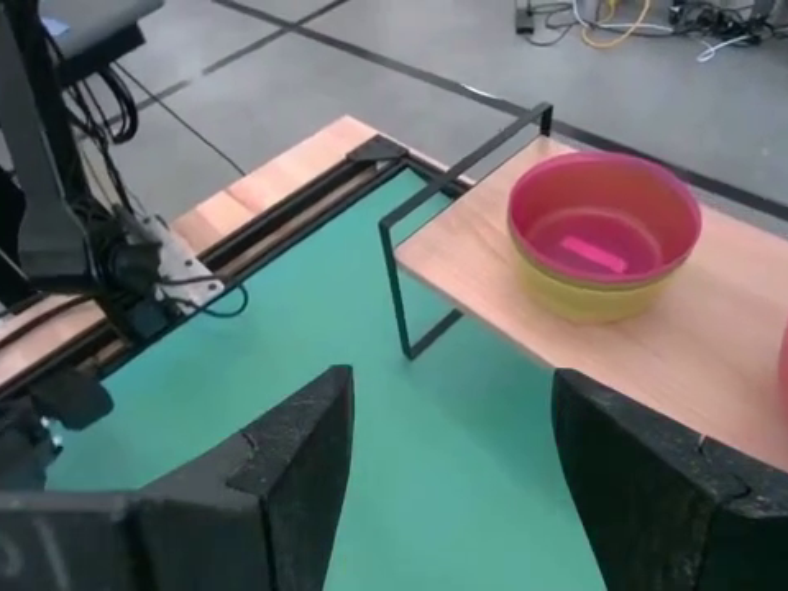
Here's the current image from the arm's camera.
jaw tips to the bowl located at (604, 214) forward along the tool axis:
29.1 cm
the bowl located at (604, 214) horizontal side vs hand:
right
